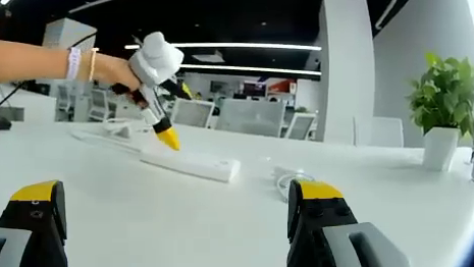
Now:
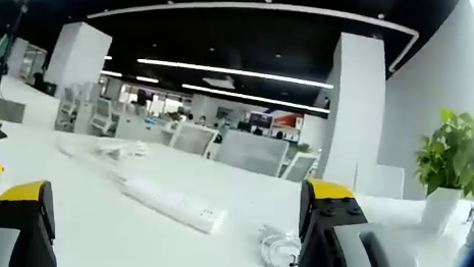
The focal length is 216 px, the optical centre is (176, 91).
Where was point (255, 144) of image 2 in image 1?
[252, 111]
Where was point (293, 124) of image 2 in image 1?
[287, 90]
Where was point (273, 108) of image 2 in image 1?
[266, 76]
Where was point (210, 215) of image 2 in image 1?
[226, 165]
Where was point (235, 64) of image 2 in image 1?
[222, 37]
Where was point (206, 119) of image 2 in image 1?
[201, 95]
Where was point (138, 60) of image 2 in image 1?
[125, 47]
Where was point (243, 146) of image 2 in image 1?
[241, 115]
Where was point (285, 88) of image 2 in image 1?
[275, 54]
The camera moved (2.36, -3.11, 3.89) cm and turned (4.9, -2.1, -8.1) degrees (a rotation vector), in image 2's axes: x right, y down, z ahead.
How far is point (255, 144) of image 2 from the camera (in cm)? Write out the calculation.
In image 1: (252, 111)
Lens distortion: too large to triangulate
Estimated depth ≈ 122.8 cm
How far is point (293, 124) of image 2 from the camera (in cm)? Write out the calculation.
In image 1: (287, 90)
Lens distortion: too large to triangulate
Estimated depth ≈ 451.6 cm
